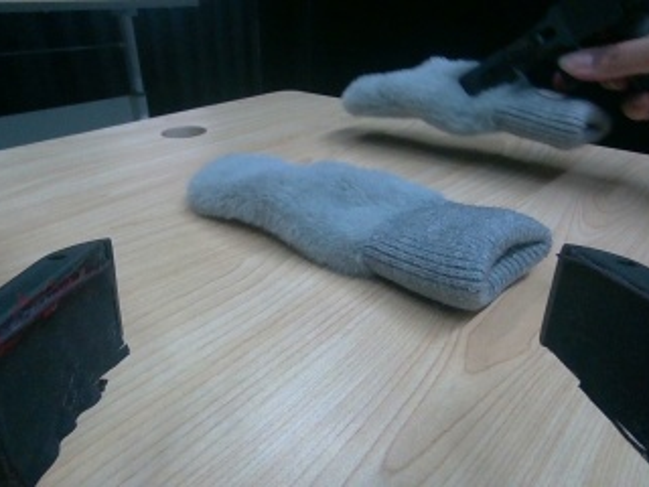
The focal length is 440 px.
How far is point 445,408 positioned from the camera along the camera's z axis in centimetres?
16.5

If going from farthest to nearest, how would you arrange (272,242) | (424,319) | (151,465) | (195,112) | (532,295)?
(195,112)
(272,242)
(532,295)
(424,319)
(151,465)

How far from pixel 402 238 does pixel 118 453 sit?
152mm

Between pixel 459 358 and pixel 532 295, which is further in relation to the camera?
pixel 532 295

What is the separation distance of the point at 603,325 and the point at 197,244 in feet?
0.73

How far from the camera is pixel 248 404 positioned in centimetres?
16.2

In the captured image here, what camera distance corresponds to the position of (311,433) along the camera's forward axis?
6.03 inches

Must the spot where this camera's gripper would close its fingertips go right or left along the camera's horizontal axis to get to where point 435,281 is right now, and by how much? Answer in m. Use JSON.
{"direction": "right", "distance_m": 0.049}

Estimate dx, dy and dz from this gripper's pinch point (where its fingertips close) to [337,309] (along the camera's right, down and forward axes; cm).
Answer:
(0.5, 2.4, 10.1)

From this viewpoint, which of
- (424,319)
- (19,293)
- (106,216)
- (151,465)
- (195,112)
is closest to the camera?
(19,293)

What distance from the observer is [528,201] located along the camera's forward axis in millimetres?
332

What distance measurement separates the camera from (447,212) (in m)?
0.23

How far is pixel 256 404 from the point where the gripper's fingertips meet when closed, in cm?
7.6

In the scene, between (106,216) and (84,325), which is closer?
(84,325)

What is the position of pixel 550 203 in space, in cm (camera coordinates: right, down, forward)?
(16.3, -2.9, 33.1)

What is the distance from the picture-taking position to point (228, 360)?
18.2 centimetres

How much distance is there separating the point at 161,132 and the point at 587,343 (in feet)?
1.59

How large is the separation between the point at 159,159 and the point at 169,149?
33 mm

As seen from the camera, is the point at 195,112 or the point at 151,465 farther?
the point at 195,112

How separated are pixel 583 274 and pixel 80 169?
40.3cm

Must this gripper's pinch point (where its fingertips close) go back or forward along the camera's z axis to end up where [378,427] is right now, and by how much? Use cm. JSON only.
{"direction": "forward", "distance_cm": 4.2}

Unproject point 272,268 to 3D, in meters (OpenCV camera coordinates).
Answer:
(-0.029, 0.014, 0.244)

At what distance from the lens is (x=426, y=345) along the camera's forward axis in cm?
19.4

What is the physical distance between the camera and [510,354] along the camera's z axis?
0.19 metres

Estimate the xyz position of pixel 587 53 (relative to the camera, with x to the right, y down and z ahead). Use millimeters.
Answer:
(180, -131, 316)

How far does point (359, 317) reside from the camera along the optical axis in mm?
210

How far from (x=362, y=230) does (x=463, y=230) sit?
51 mm
